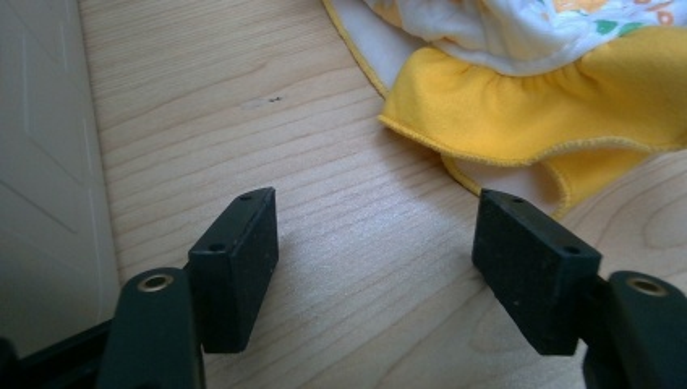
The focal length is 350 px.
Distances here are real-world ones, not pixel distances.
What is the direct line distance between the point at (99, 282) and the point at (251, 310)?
About 1.7 in

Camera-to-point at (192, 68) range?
About 5.8 in

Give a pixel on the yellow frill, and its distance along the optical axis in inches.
(525, 104), 4.4 in

